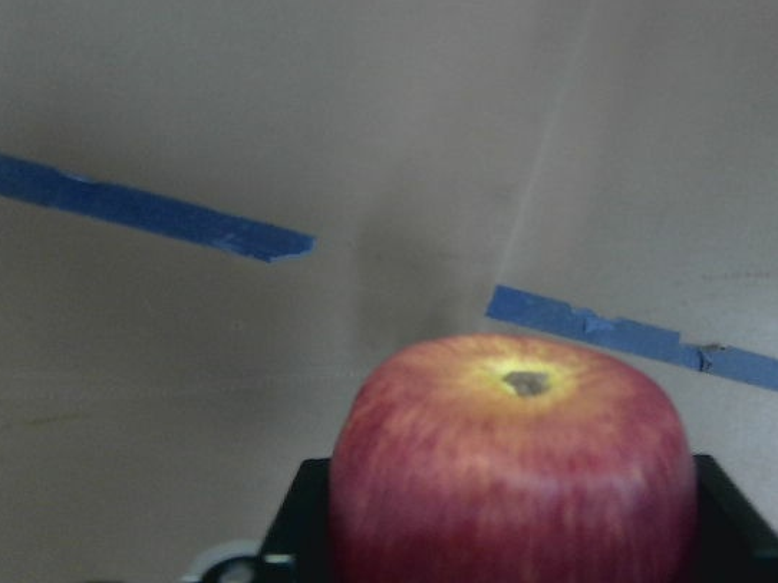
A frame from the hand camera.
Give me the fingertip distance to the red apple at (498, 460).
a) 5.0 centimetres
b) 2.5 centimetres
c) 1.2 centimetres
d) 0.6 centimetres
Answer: b) 2.5 centimetres
